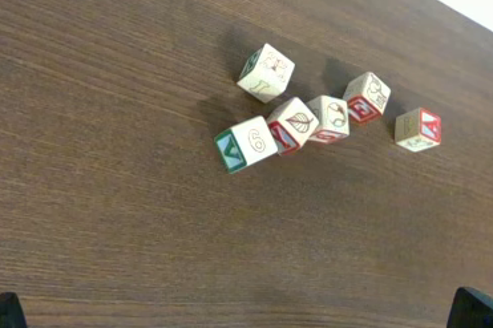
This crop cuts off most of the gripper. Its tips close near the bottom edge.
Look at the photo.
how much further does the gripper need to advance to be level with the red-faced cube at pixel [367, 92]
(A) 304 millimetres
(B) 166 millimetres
A
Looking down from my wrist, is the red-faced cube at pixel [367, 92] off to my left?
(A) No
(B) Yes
A
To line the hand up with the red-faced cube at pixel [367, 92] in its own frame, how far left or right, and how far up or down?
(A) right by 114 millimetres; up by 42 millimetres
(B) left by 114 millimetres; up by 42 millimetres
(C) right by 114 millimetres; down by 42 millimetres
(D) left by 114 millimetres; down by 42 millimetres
C
